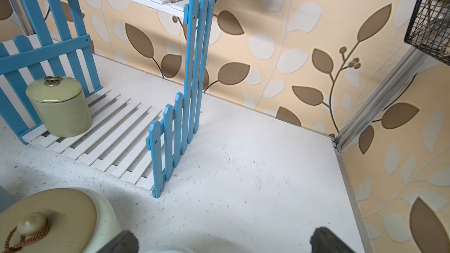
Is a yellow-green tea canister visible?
yes
